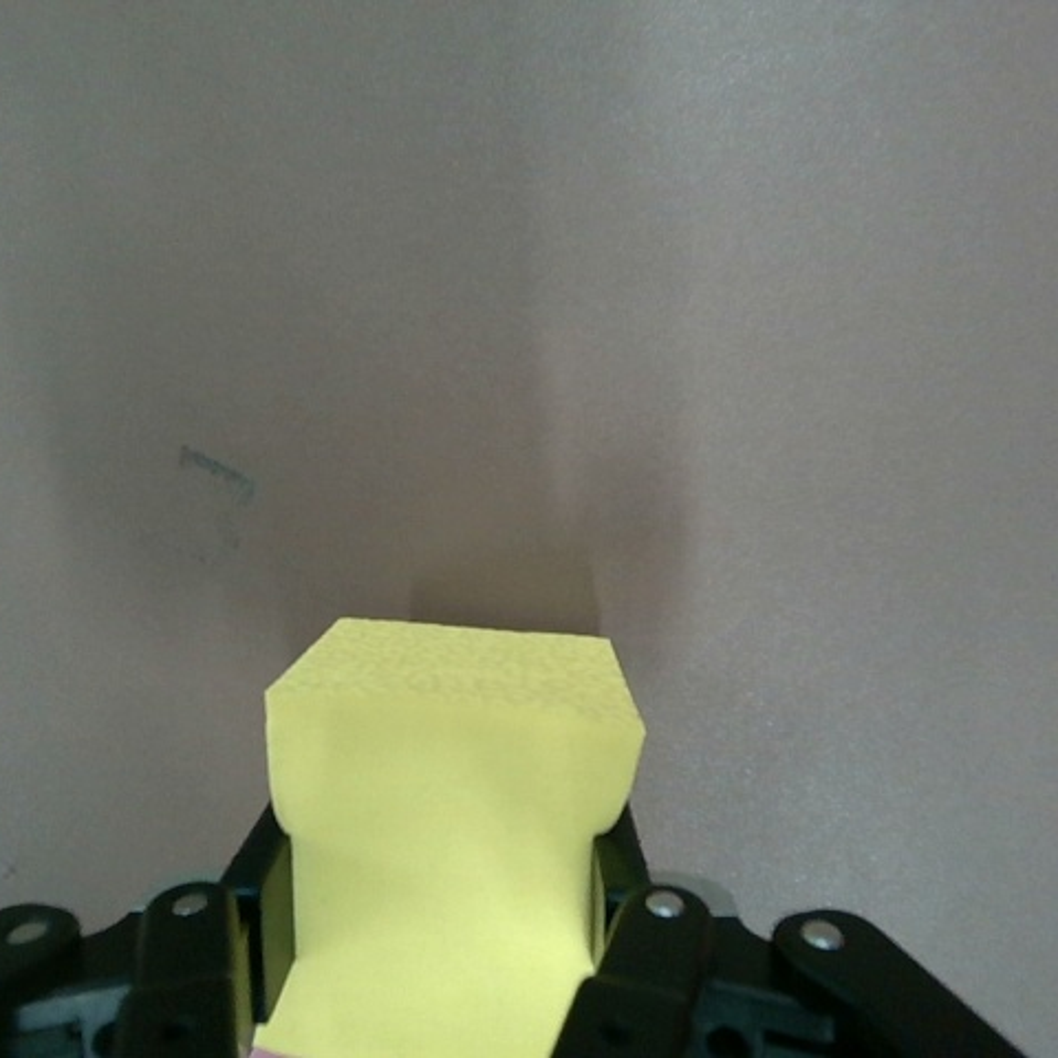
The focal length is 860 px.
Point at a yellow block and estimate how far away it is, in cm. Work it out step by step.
Position in the image: (455, 765)
Edges: (291, 837), (591, 847)
Span in pixels = √((591 − 291)² + (847 − 837)²) = 300 px
True span ≈ 4.7 cm
Distance = focal length × true span ÷ span in pixels = 860 × 4.7 ÷ 300 = 13.5 cm
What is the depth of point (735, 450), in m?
0.188
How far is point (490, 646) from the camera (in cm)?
16.9
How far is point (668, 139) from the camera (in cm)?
18.2
